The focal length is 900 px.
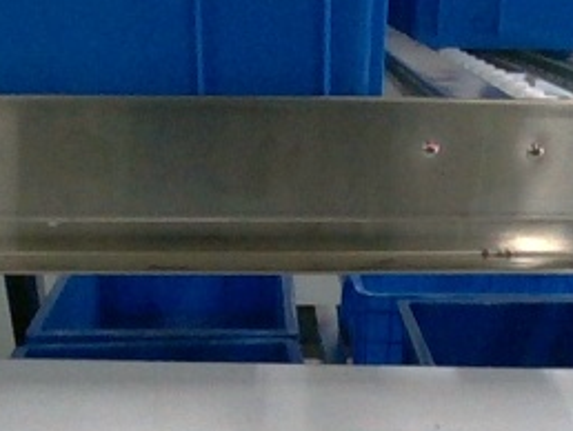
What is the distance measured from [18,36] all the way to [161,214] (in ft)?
0.39

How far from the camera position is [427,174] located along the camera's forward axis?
495 millimetres

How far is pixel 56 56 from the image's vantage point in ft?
1.61

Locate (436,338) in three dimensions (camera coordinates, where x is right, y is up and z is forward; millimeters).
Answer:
(213, -175, 1263)

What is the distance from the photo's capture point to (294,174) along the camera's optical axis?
0.49 metres

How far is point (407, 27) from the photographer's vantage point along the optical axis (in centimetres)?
101.0

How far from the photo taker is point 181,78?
497 mm

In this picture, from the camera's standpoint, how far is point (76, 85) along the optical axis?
1.634ft

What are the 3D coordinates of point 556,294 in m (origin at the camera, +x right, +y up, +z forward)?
(0.379, -0.111, 1.253)

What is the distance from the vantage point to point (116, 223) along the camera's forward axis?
0.51 meters

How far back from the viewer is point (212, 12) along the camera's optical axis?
48.3 cm

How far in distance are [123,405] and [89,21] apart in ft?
0.73

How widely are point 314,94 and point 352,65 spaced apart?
2.5 cm

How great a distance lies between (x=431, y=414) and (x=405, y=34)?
57.0 cm

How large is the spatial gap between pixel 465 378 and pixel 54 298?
80.4 cm

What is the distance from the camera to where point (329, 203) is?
0.50 metres

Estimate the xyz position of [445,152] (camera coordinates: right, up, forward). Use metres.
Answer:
(0.086, 0.033, 0.490)

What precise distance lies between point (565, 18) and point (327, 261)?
1.932ft
